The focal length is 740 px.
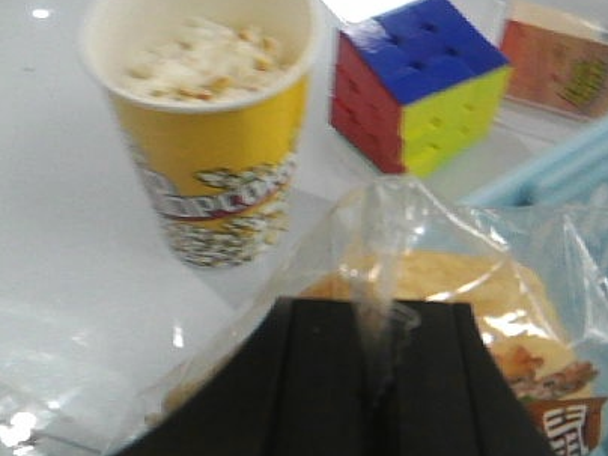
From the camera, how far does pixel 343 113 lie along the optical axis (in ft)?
1.775

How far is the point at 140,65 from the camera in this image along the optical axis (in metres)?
0.396

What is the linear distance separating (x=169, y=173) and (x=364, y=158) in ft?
0.628

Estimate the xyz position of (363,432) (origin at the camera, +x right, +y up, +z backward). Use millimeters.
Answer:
(7, -23, -86)

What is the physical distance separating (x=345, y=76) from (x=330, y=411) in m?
0.450

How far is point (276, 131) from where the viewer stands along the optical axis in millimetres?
390

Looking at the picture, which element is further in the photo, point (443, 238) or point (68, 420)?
point (68, 420)

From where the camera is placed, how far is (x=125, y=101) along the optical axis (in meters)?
0.360

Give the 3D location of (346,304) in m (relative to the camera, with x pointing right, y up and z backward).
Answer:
(0.007, -0.012, -0.115)

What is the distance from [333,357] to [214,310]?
1.311 ft

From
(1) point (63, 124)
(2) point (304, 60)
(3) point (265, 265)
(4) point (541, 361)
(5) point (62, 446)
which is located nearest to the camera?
(4) point (541, 361)

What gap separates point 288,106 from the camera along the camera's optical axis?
0.379m

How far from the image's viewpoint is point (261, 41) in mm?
426

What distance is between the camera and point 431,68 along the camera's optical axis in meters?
0.483

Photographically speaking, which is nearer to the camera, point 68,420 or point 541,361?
point 541,361

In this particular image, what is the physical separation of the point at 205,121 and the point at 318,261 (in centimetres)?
23.3

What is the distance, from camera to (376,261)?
12.5cm

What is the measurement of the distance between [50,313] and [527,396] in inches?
16.02

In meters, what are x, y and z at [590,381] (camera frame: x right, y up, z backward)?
(0.060, -0.032, -0.152)

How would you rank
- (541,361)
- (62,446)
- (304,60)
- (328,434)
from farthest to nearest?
1. (62,446)
2. (304,60)
3. (541,361)
4. (328,434)

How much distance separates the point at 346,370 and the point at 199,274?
418 mm

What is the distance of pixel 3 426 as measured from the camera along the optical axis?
0.455 metres

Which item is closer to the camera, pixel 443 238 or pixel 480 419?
pixel 480 419
